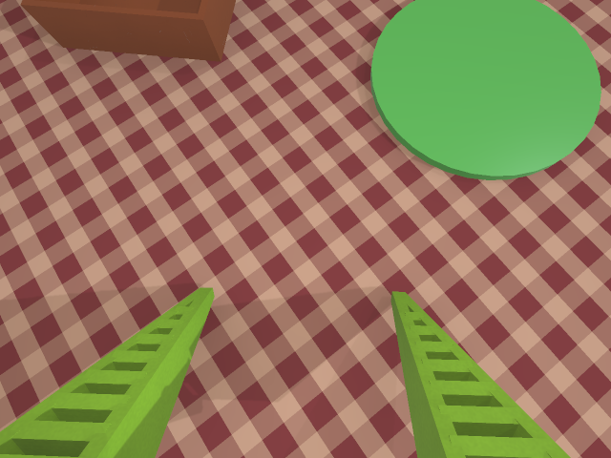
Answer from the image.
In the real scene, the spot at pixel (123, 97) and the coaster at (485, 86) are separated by fifteen centimetres, point to point.
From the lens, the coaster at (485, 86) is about thirteen centimetres away.
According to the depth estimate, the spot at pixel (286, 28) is fifteen centimetres from the camera.
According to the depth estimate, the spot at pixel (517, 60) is thirteen centimetres from the camera.
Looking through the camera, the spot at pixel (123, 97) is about fifteen centimetres away.
